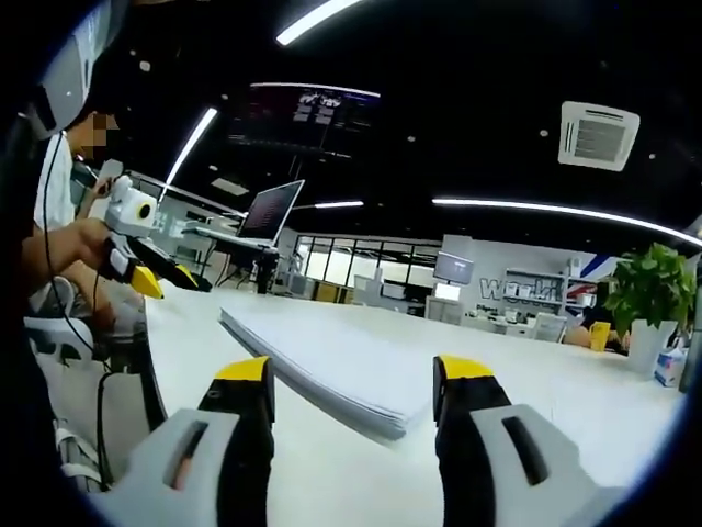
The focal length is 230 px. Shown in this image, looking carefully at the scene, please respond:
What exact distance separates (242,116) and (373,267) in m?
4.954

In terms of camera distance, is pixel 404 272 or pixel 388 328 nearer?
pixel 388 328

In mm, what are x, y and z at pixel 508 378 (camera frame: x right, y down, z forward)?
(248, 187, 269)

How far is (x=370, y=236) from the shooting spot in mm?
5720

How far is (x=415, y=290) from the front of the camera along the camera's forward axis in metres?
5.317

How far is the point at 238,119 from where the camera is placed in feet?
2.471

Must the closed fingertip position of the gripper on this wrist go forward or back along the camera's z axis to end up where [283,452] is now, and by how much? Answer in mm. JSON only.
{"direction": "back", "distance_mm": 39}

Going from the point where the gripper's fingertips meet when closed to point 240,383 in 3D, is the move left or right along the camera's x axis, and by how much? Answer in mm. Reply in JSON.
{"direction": "left", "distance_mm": 56}

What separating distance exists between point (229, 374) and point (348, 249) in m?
5.614

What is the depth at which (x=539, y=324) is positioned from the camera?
1.557 m

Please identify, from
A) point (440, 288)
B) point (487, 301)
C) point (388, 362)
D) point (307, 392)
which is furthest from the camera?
point (487, 301)

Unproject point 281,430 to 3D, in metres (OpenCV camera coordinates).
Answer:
(-0.044, 0.105, 0.109)

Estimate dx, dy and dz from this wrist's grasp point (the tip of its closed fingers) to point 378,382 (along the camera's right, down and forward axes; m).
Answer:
(0.013, 0.054, 0.058)

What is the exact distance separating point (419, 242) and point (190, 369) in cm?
567.9

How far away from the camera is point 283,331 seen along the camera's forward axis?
0.293m

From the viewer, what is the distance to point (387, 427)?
0.123 metres

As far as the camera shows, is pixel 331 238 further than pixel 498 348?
Yes

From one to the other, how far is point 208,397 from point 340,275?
5625 millimetres

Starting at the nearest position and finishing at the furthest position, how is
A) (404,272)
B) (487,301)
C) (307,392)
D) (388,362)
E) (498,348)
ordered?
(307,392) < (388,362) < (498,348) < (487,301) < (404,272)

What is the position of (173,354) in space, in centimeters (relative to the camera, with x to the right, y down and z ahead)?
(-15.9, 8.4, 14.8)

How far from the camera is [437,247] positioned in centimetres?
538.6

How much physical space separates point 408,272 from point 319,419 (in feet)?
18.004

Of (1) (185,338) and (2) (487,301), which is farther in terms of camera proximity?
(2) (487,301)

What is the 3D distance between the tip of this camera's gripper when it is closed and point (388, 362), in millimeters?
153

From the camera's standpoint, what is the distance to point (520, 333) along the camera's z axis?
2039 mm

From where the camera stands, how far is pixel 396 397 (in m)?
0.155

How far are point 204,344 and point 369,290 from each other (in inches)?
122.21
